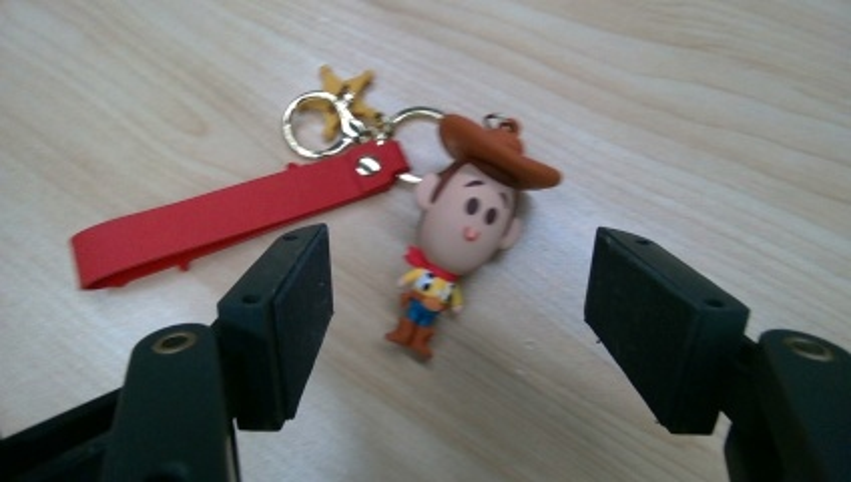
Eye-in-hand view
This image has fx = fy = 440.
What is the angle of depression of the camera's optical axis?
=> 74 degrees
